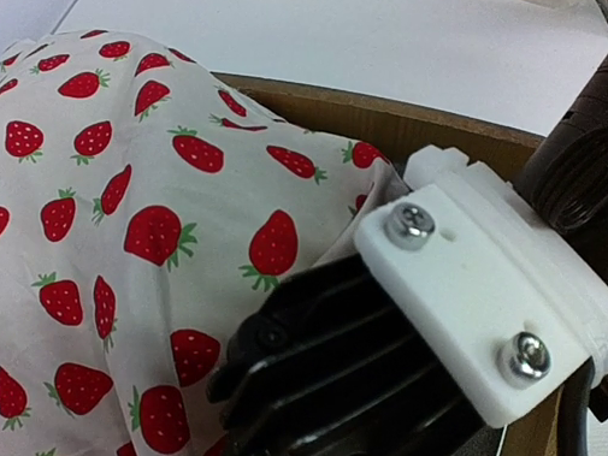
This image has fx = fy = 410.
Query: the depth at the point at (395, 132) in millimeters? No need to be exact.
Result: 204mm
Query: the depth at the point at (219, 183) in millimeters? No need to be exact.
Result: 118mm
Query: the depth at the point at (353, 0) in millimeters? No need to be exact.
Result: 392mm
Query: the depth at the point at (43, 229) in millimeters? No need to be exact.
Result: 123mm
